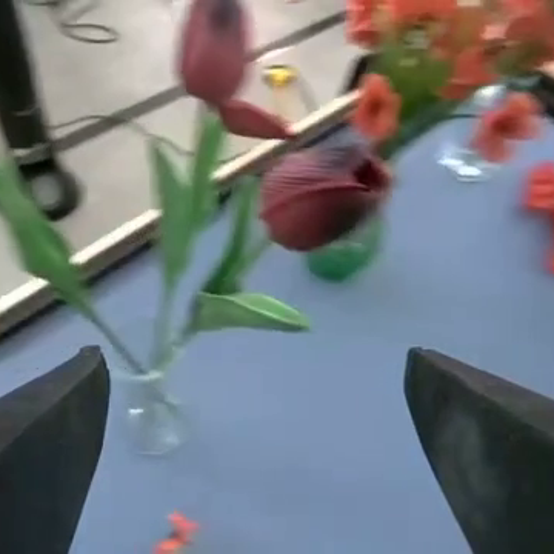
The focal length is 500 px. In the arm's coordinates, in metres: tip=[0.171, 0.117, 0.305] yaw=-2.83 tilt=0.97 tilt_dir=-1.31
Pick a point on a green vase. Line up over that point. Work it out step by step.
Green vase: pixel (339, 260)
Going straight down, the gripper lands: below the image
Gap right in the image ≈ 0.129 m
Gap up in the image ≈ 0.247 m
Image right, in the arm's axes = (cos(yaw), sin(yaw)) = (cos(-2.83), sin(-2.83)) = (-0.952, -0.307)
Image up, in the arm's axes = (-sin(yaw), cos(yaw)) = (0.307, -0.952)
Move = gap right · image right + gap up · image up = 0.129 · (-0.952, -0.307) + 0.247 · (0.307, -0.952) = (-0.047, -0.275) m
New position = tip + move = (0.171, 0.117) + (-0.047, -0.275) = (0.124, -0.158) m
Length of the move = √((-0.047)² + (-0.275)²) = 0.279 m
Lined up before the move (within 0.02 m)? 0.279 ≥ 0.02, so no
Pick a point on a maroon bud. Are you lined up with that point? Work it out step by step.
Maroon bud: pixel (250, 122)
Going straight down, the gripper lands: below the image
Gap right in the image ≈ 0.009 m
Gap up in the image ≈ 0.142 m
Image right, in the arm's axes = (cos(yaw), sin(yaw)) = (cos(-2.83), sin(-2.83)) = (-0.952, -0.307)
Image up, in the arm's axes = (-sin(yaw), cos(yaw)) = (0.307, -0.952)
Move = gap right · image right + gap up · image up = 0.009 · (-0.952, -0.307) + 0.142 · (0.307, -0.952) = (0.035, -0.138) m
New position = tip + move = (0.171, 0.117) + (0.035, -0.138) = (0.206, -0.021) m
Length of the move = √(0.035² + (-0.138)²) = 0.142 m
Lined up (within 0.02 m)? 0.142 ≥ 0.02, so no
